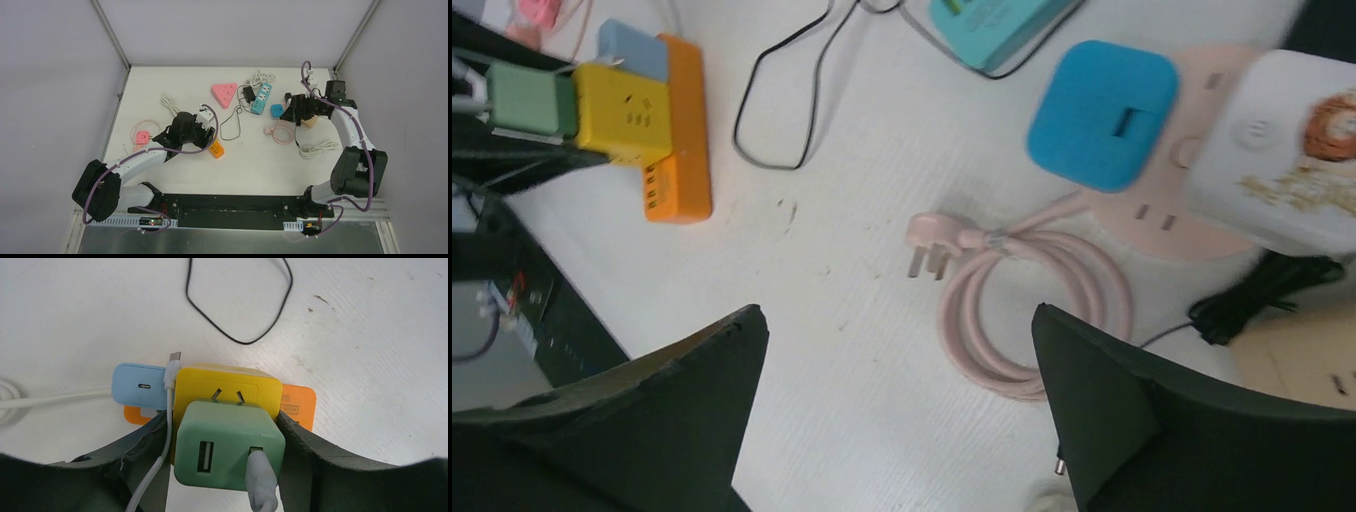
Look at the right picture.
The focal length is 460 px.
the blue square plug near (1102, 111) breadth	5.6 centimeters
which nearer the blue square plug near (1102, 111) vs the white charger near (1278, 140)	the white charger
Euclidean distance the white charger near (1278, 140) to the blue square plug near (1102, 111)	7.8 centimeters
